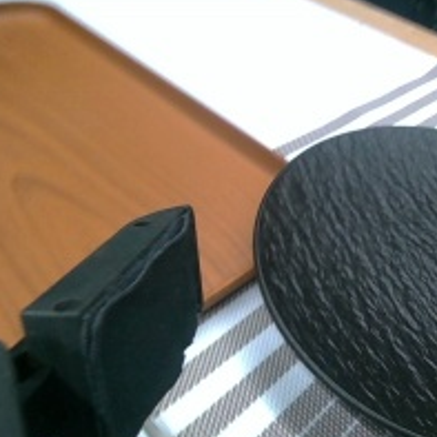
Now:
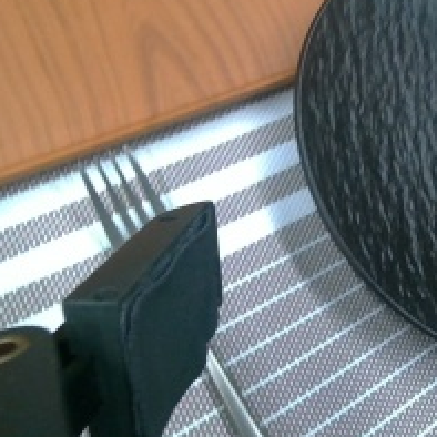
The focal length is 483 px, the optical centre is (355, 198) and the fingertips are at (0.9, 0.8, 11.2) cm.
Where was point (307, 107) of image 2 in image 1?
[271, 285]
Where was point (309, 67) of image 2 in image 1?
[264, 253]
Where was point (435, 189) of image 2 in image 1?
[416, 321]
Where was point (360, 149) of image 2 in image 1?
[332, 307]
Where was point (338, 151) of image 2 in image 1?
[312, 314]
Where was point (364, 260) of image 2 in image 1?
[372, 403]
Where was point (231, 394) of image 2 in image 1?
out of view
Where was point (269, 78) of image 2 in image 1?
[231, 277]
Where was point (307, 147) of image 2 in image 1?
[282, 317]
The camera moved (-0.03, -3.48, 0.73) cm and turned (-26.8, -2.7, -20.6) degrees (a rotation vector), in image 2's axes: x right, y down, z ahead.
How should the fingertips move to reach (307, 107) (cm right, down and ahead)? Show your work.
Same point in image 1: (271, 285)
Lens distortion: small
With the camera's turn undone = (271, 285) rotated by (26.8, 2.7, 20.6) degrees = (307, 26)
Disparity in y = 26 - 107 = -81 px
Pixels from centre = 26 - 198 = -172 px
Depth = (focal length * move down - pixels from centre * move ahead) / disparity = (483 * (-3.48) - (-172) * 0.73) / (-81) = (-1680.84 - (-125.56)) / (-81) = -1555.28 / (-81) = 19.2 cm
Right of the camera = (x - centre x) * depth / focal length = (307 - 355) * 19.2 / 483 = -1.9 cm
Down from the camera = (y - centre y) * depth / focal length = (107 - 198) * 19.2 / 483 = -3.6 cm
From the fingertips = (right, down, depth) - fingertips = (-1.9, -3.6, 19.2) - (0.9, 0.8, 11.2) = (-2.8, -4.4, 8.0) cm
Would closing now pinch that exact spot? no
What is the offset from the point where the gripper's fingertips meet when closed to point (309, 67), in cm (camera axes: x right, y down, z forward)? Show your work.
Same point in image 1: (264, 253)
Lens distortion: small
With the camera's turn undone = (264, 253) rotated by (26.8, 2.7, 20.6) degrees = (310, -10)
Disparity in y = -10 - 67 = -77 px
Pixels from centre = -10 - 198 = -208 px
Depth = (focal length * move down - pixels from centre * move ahead) / disparity = (483 * (-3.48) - (-208) * 0.73) / (-77) = (-1680.84 - (-151.84)) / (-77) = -1529 / (-77) = 19.9 cm
Right of the camera = (x - centre x) * depth / focal length = (309 - 355) * 19.9 / 483 = -1.9 cm
Down from the camera = (y - centre y) * depth / focal length = (67 - 198) * 19.9 / 483 = -5.4 cm
From the fingertips = (right, down, depth) - fingertips = (-1.9, -5.4, 19.9) - (0.9, 0.8, 11.2) = (-2.8, -6.2, 8.7) cm
Would closing now pinch that exact spot? no
